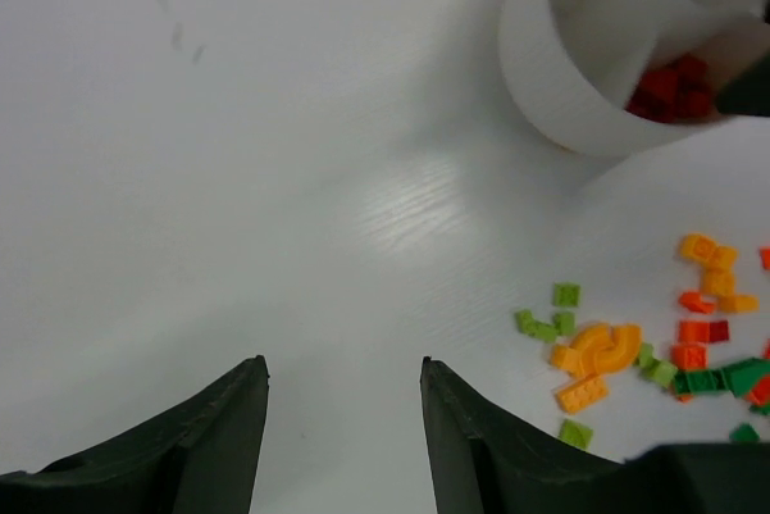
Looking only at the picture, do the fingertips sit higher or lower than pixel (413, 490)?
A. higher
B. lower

A

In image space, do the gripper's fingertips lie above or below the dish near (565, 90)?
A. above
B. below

B

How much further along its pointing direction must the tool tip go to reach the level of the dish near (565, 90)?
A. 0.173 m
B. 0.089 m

A

